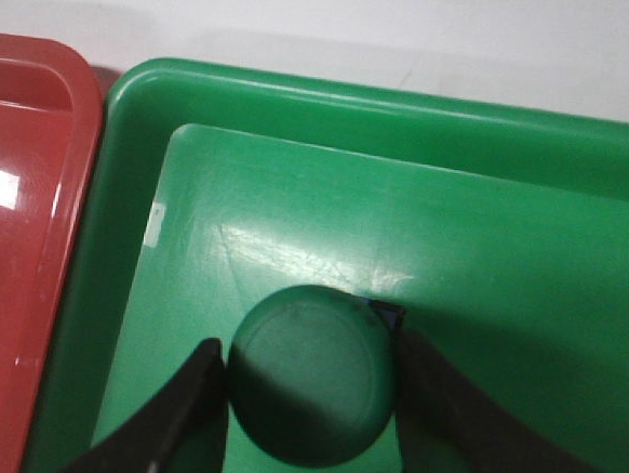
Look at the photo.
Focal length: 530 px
**How far away does the point at (47, 347) sit from the point where this was shot?
[1] 134 mm
[2] 210 mm
[3] 332 mm
[4] 522 mm**
2

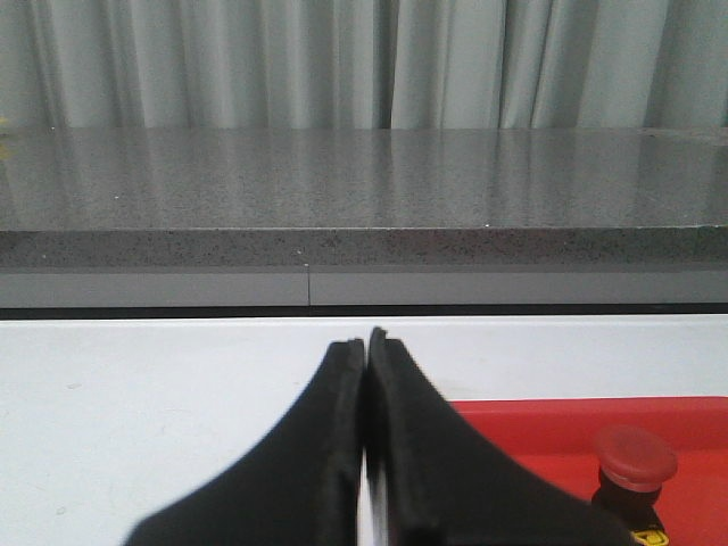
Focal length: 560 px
**How far away does the point at (31, 484) sit from the point where this was shot?
[1] 364 mm
[2] 794 mm
[3] 1733 mm**
1

